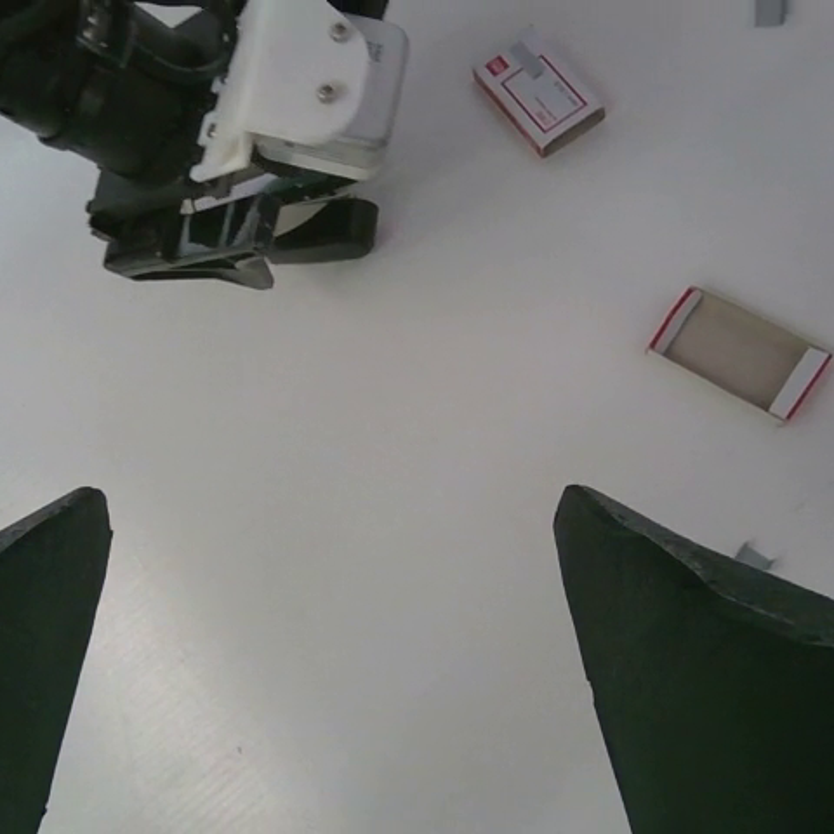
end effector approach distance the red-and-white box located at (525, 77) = 31.2cm
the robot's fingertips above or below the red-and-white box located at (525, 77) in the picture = Below
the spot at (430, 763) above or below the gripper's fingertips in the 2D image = Below
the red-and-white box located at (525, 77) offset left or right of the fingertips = Right 10.3cm
